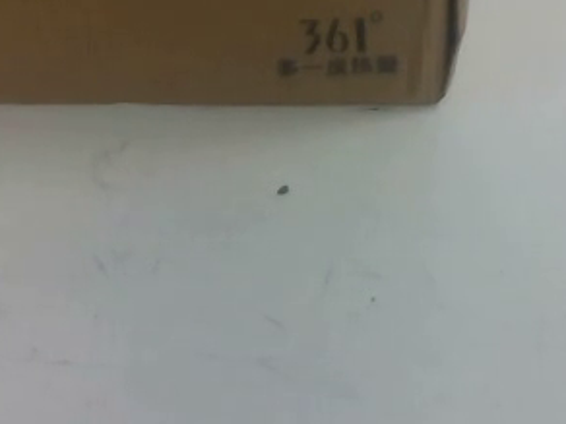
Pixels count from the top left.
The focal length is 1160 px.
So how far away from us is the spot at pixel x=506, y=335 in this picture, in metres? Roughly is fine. 0.30 metres
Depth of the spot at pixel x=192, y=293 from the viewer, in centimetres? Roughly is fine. 32 centimetres
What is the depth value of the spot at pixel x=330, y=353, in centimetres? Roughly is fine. 30 centimetres
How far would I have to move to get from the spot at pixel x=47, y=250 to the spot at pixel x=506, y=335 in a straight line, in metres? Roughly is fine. 0.13 metres
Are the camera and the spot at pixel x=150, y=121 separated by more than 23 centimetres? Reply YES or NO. YES
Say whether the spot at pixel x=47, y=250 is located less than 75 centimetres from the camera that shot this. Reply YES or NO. YES
